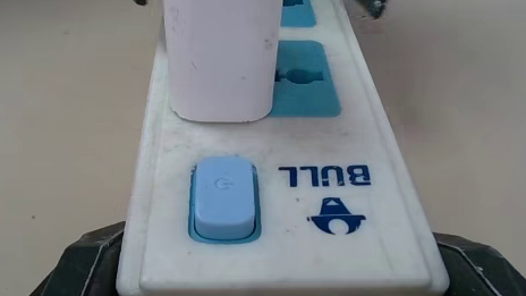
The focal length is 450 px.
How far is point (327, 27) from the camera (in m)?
0.124
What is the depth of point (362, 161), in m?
0.088
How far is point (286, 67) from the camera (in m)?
0.109
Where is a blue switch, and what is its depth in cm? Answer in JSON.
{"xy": [223, 197], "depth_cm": 7.7}
